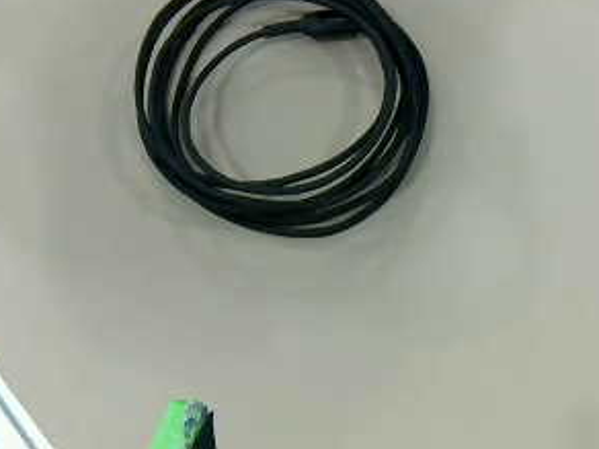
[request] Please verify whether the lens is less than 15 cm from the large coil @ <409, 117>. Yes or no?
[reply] No.
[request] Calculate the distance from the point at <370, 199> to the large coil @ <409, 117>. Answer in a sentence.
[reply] The straight-line distance between the point at <370, 199> and the large coil @ <409, 117> is 4.7 cm.
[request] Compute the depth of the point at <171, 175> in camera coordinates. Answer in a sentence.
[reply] From the viewpoint of this photo, the point at <171, 175> is 38.6 cm away.
